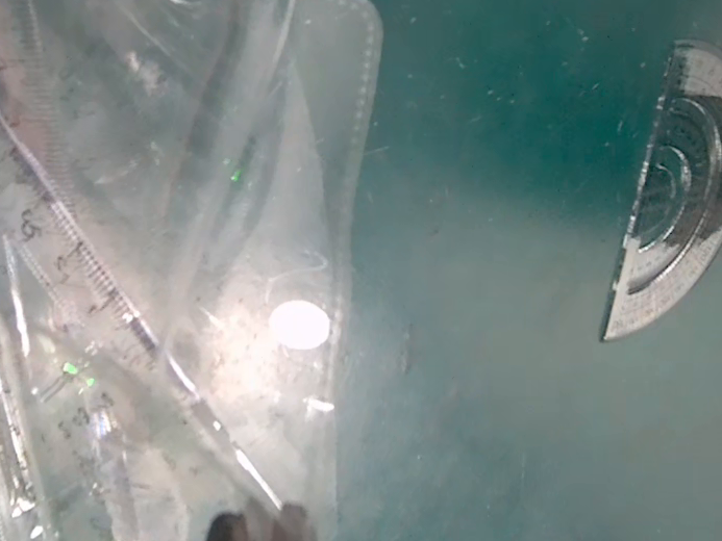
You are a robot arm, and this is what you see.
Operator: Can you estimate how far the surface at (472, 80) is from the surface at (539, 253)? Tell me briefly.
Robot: 61 millimeters or so.
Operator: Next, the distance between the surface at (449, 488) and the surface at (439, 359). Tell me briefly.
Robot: 49 millimeters or so.
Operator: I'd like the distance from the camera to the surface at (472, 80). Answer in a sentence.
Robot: The surface at (472, 80) sits about 184 millimeters away.
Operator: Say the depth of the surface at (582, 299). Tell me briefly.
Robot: 243 millimeters or so.
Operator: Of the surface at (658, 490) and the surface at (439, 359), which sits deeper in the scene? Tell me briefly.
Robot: Looks like the surface at (658, 490).
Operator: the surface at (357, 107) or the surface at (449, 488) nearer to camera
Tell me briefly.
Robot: The surface at (357, 107).
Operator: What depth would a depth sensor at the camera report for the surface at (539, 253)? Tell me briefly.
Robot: Maybe 224 millimeters.
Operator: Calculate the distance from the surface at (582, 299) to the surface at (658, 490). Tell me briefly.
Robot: Around 113 millimeters, point to point.
